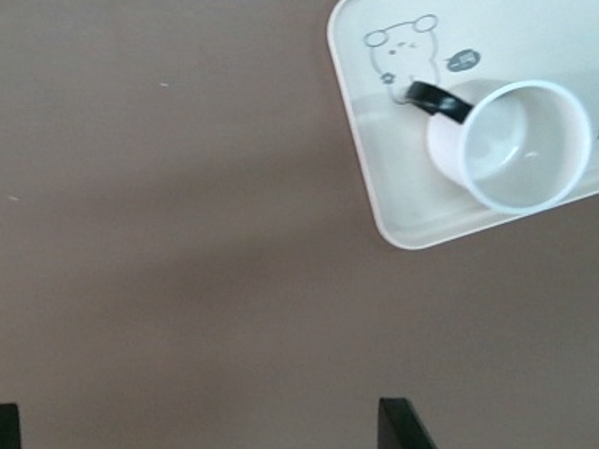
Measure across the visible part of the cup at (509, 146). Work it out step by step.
Real span ≈ 11.6 cm
Edge pixels: (428, 148), (591, 146)
Span in pixels = √((591 − 428)² + (148 − 146)²) = 163 px
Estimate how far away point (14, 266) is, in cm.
49.9
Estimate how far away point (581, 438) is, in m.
0.571
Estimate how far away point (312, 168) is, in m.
0.498
